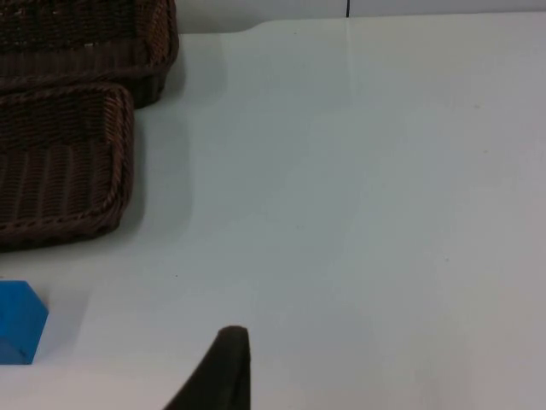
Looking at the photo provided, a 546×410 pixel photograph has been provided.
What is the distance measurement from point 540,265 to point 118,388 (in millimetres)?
364

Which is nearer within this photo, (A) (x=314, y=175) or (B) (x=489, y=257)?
(B) (x=489, y=257)

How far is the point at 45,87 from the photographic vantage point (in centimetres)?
54.5

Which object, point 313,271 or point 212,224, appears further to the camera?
point 212,224

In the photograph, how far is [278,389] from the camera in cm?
39.3

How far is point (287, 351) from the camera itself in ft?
1.35

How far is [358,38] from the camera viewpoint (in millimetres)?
693

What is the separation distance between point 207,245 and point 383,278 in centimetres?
16.2

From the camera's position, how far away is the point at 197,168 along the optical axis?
55.0 centimetres

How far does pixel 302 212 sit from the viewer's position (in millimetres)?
504

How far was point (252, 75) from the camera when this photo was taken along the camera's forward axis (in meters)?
0.65

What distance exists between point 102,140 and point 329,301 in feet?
1.00

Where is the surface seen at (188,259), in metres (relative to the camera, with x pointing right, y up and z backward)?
(-0.077, -0.036, -0.475)

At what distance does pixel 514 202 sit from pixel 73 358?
0.42 metres

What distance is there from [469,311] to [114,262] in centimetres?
31.1

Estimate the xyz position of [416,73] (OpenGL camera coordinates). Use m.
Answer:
(0.176, 0.177, -0.636)

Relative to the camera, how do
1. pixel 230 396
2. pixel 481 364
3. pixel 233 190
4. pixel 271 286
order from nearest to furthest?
pixel 230 396
pixel 481 364
pixel 271 286
pixel 233 190

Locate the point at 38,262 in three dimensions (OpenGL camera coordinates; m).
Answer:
(-0.214, -0.039, -0.481)

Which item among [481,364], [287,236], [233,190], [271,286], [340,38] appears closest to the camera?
[481,364]

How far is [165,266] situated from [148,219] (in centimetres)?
6.1

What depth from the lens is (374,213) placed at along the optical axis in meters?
0.50

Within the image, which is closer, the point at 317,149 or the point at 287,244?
the point at 287,244

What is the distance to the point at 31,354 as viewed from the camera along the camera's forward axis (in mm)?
417
